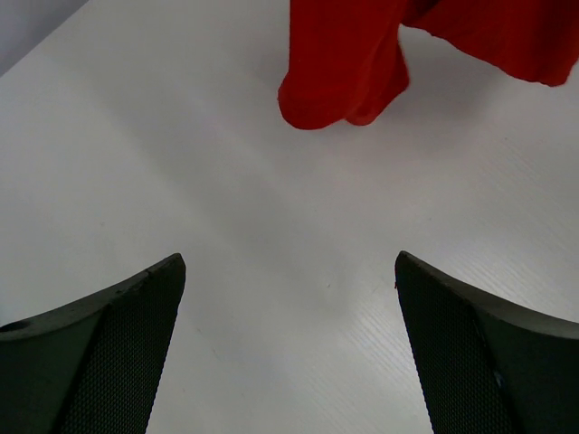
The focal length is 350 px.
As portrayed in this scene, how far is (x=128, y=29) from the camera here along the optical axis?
0.404m

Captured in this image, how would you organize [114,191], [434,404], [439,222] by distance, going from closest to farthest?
[434,404]
[439,222]
[114,191]

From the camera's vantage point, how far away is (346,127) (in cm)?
36.6

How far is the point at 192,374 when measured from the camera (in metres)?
0.337

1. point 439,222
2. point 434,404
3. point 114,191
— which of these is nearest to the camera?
point 434,404

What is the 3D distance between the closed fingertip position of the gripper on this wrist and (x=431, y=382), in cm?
6.9

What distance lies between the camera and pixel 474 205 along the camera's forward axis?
343 mm

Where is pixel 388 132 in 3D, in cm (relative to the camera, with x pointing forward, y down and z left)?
(36.2, -9.0, -9.8)

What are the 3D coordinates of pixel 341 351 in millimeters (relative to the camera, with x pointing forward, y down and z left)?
(331, 123, -46)

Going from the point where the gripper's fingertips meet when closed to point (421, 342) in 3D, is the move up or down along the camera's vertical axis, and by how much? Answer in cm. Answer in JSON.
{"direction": "down", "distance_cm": 2.5}

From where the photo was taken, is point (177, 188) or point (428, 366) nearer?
point (428, 366)

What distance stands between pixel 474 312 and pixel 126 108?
1.330 ft

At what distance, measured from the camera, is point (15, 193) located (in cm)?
38.1

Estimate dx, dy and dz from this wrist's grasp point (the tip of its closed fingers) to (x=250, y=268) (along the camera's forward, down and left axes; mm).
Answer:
(200, 31, 40)

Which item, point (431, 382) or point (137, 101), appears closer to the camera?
point (431, 382)

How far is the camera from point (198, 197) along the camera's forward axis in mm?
366

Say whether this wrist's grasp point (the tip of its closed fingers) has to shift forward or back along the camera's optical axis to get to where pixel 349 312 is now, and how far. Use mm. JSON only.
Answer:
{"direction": "forward", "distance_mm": 187}

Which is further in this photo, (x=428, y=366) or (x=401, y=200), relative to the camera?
(x=401, y=200)

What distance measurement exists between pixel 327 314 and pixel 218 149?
7.94 inches

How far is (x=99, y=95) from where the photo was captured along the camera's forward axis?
393 millimetres

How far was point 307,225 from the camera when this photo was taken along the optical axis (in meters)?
0.352

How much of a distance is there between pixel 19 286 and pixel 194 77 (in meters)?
0.288

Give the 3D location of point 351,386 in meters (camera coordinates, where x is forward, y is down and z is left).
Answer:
(0.325, 0.154, -0.054)

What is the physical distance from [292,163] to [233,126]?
2.99 inches

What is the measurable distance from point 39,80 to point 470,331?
497mm

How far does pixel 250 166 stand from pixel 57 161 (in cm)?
21.5

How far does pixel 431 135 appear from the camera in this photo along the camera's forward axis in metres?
0.358
